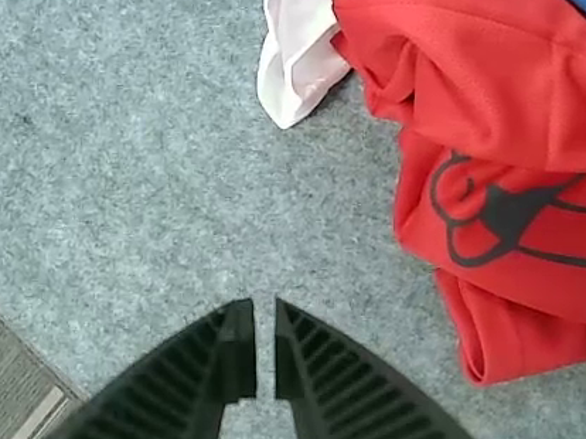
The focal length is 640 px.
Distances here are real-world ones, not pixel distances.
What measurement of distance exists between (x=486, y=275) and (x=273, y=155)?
0.101 metres

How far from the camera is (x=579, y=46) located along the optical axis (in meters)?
0.203

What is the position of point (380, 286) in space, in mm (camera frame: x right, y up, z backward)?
(36, -28, -267)

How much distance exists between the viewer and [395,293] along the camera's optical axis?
26.6 cm

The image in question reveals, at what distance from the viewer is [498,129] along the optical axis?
0.196m

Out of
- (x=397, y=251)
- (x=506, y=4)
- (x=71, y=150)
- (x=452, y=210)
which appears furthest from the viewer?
(x=71, y=150)

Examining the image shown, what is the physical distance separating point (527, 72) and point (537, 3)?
2.2 centimetres

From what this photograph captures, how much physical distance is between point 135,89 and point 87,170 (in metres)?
0.043

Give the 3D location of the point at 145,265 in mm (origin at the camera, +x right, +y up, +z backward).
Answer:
(-66, -21, -286)

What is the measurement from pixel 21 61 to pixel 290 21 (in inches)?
5.58

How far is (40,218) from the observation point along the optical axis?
0.965 ft

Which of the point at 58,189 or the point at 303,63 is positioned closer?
the point at 303,63

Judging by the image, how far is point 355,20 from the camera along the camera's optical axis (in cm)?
20.3

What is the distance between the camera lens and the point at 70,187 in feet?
0.955

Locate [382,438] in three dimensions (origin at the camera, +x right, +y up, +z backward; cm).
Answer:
(1.3, -3.1, -9.3)

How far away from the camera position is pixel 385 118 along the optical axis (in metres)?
0.252

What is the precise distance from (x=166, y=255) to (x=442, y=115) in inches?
5.51

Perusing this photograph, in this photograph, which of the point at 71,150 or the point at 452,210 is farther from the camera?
the point at 71,150

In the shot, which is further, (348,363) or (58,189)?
(58,189)

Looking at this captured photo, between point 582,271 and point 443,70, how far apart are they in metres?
0.090

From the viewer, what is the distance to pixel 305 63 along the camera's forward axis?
23.6 cm

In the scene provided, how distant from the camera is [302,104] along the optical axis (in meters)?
0.244

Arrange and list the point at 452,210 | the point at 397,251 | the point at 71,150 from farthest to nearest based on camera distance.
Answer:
the point at 71,150
the point at 397,251
the point at 452,210
